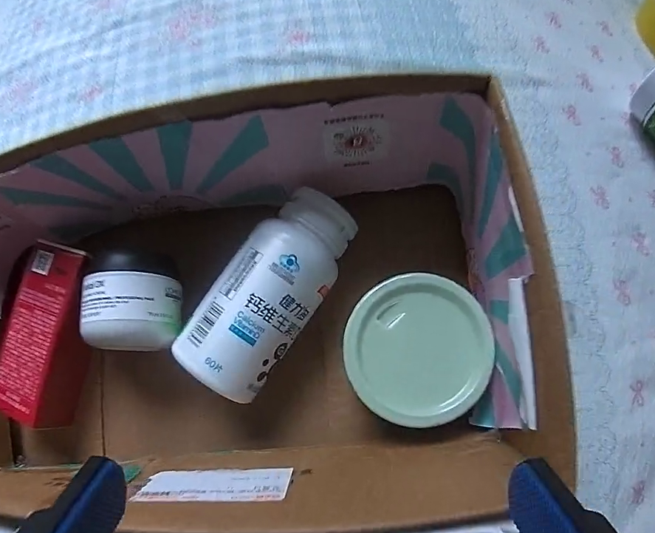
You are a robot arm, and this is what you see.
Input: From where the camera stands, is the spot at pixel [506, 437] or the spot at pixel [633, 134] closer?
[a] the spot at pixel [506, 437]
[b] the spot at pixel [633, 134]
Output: [a] the spot at pixel [506, 437]
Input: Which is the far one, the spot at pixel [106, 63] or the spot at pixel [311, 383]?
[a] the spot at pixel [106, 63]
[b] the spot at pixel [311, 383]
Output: [a] the spot at pixel [106, 63]
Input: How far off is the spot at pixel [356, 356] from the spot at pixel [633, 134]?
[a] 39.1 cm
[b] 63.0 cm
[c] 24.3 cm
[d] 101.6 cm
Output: [c] 24.3 cm
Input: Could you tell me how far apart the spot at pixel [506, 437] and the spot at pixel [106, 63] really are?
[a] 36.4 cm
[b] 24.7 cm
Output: [a] 36.4 cm
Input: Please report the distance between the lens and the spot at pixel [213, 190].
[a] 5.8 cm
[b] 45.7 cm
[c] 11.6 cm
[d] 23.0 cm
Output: [d] 23.0 cm
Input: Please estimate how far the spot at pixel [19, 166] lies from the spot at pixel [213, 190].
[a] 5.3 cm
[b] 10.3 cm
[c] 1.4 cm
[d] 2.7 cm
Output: [b] 10.3 cm
